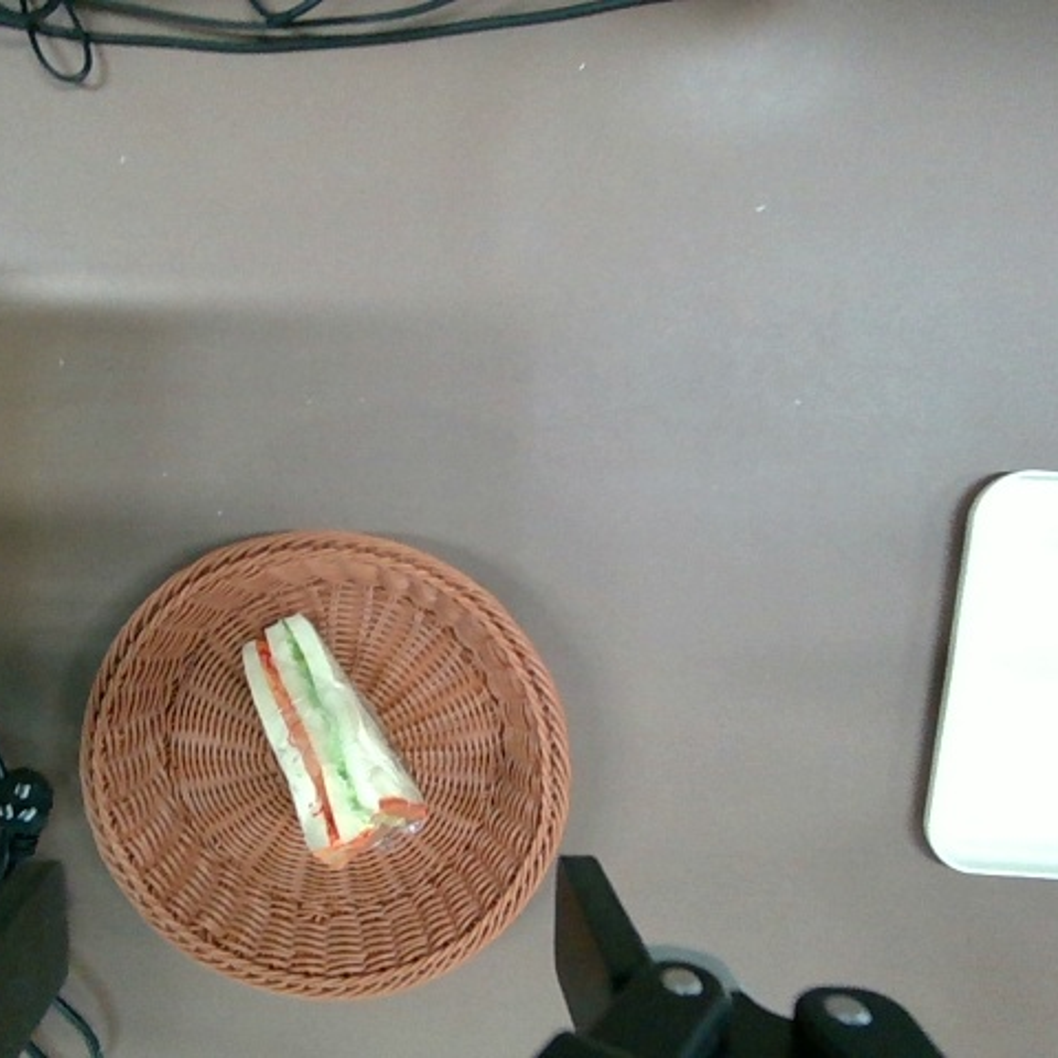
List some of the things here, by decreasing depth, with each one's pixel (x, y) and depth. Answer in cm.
1. round wicker basket: [188, 810], 54.5 cm
2. wrapped sandwich: [349, 790], 47.6 cm

